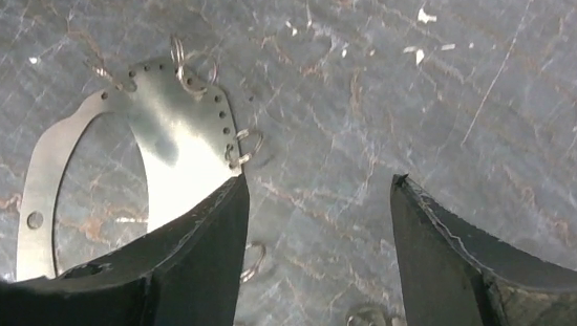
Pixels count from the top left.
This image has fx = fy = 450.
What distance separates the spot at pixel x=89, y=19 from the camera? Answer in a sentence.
By my estimate, the spot at pixel x=89, y=19 is 27.1 centimeters from the camera.
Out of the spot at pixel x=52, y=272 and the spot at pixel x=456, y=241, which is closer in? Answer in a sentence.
Out of the spot at pixel x=52, y=272 and the spot at pixel x=456, y=241, closest to the camera is the spot at pixel x=456, y=241.
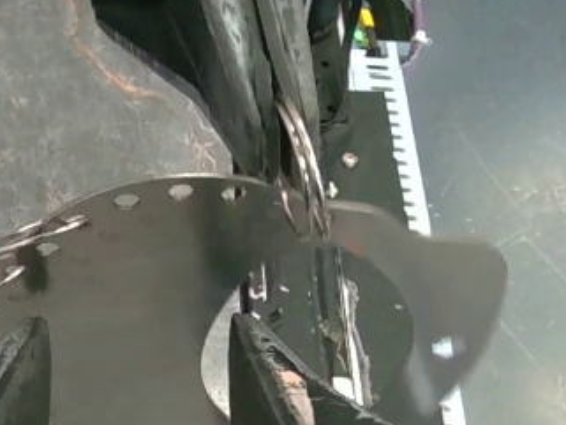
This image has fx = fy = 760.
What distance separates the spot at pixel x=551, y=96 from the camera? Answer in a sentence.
By my estimate, the spot at pixel x=551, y=96 is 62.7 centimeters from the camera.
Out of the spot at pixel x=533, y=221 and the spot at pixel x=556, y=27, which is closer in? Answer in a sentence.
Out of the spot at pixel x=533, y=221 and the spot at pixel x=556, y=27, closest to the camera is the spot at pixel x=533, y=221.
